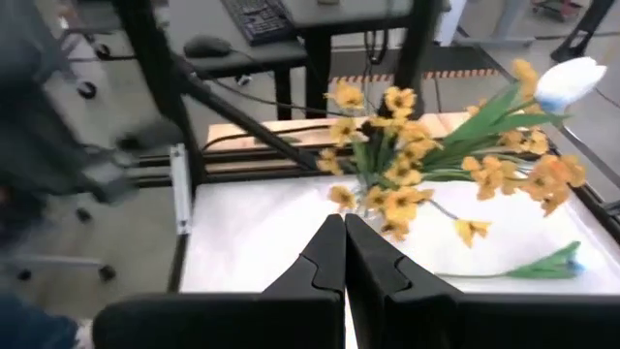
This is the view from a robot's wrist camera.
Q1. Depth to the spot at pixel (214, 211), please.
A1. roughly 56.9 cm

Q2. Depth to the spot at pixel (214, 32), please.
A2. roughly 87.8 cm

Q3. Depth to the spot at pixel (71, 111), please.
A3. roughly 213.3 cm

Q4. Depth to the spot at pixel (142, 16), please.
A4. roughly 37.0 cm

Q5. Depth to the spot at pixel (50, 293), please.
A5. roughly 125.9 cm

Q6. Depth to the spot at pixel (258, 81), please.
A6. roughly 222.3 cm

